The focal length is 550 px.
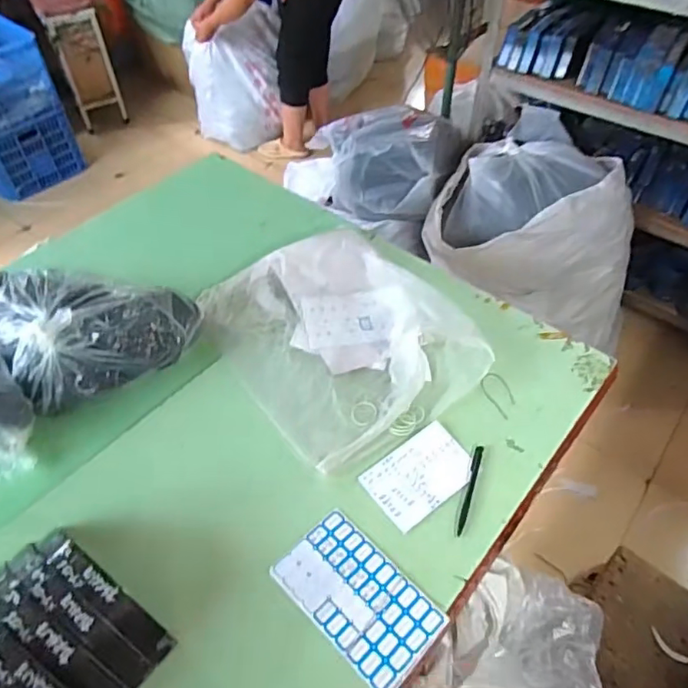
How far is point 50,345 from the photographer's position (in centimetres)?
79.6

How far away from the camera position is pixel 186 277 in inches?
48.20

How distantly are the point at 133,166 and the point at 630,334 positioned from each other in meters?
2.16

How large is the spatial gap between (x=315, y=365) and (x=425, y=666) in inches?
18.20

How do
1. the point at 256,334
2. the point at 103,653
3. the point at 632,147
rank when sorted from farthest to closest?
the point at 632,147 > the point at 256,334 > the point at 103,653

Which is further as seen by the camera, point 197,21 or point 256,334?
point 197,21

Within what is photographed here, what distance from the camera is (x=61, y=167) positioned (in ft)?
7.91

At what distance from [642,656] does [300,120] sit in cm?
230.5

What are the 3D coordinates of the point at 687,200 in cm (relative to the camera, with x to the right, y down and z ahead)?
(100.8, -42.0, 161.7)

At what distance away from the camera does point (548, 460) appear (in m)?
0.82

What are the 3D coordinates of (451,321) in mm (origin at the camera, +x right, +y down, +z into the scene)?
(180, -38, 920)

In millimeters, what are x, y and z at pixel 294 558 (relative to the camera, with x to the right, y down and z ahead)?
(-66, 284, 730)

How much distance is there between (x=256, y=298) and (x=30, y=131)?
1866mm

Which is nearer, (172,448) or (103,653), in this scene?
(103,653)

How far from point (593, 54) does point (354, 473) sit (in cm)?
133.1

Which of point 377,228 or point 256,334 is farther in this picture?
point 377,228

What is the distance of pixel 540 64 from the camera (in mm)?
1548

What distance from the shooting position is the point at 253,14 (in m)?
2.34

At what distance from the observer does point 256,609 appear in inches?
27.36

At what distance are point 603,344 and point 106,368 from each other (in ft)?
4.58

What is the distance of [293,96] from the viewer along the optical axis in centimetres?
235.0

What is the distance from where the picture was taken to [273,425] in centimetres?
85.6

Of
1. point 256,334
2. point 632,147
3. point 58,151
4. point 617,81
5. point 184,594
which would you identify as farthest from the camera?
point 58,151
